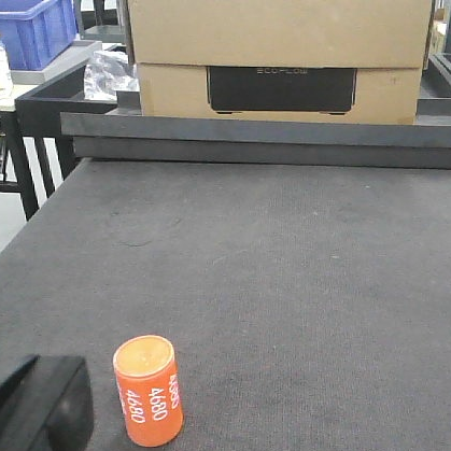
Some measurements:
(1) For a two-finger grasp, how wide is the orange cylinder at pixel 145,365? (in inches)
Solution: 1.7 inches
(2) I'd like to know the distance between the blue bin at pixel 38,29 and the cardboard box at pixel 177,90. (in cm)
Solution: 77.0 centimetres
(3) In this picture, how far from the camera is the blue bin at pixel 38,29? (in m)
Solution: 1.407 metres
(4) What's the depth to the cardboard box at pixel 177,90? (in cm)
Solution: 86.5 centimetres
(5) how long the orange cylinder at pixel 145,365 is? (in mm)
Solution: 88 millimetres
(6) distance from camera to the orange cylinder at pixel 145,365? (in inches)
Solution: 15.6 inches
